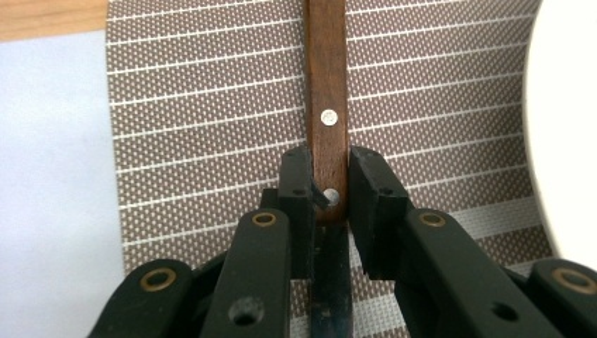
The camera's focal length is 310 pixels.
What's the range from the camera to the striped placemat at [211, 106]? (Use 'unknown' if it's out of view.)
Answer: 11.8 cm
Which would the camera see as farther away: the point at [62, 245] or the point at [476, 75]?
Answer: the point at [476, 75]
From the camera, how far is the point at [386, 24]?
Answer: 13.0 cm
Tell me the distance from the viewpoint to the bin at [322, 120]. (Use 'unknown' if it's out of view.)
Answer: unknown
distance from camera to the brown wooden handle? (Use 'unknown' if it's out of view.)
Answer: 10.0 cm
